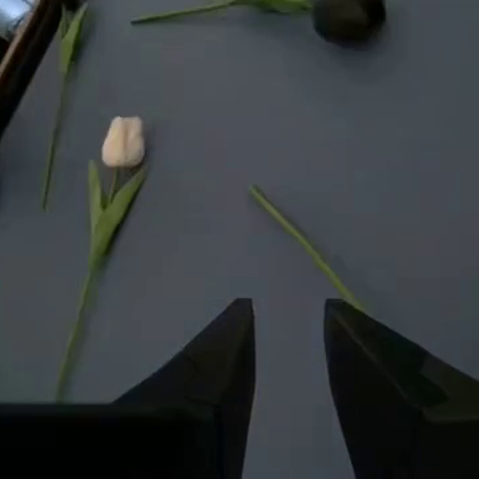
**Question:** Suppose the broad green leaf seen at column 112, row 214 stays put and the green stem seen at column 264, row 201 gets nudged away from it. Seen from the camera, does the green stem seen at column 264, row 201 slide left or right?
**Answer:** Right.

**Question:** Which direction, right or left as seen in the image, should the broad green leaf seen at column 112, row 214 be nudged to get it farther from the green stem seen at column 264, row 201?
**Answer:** Left.

